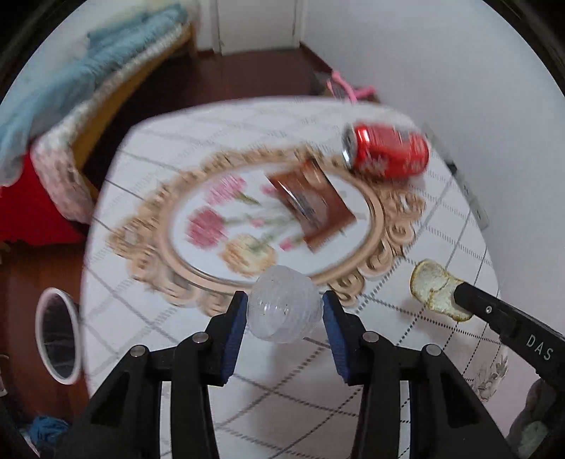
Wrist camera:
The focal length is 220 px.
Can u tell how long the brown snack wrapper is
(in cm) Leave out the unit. 7.9
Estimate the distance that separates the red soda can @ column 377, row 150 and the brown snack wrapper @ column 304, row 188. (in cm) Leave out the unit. 9.7
